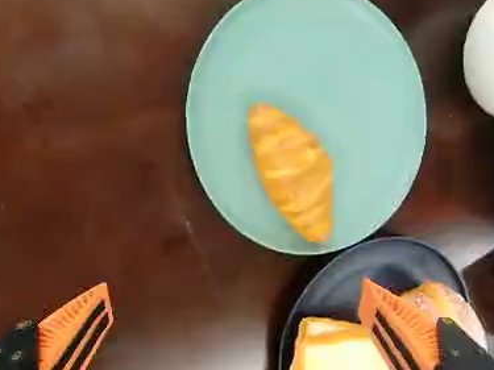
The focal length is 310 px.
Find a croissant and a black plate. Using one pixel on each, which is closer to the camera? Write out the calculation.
Croissant: pixel (291, 162), depth ≈ 27.7 cm
Black plate: pixel (399, 264), depth ≈ 36.2 cm
Compare the depths: 27.7 < 36.2
Answer: croissant
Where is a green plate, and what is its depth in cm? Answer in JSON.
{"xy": [308, 49], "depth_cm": 29.7}
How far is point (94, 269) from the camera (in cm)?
28.4
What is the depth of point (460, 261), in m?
0.40
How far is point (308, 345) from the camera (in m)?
0.30
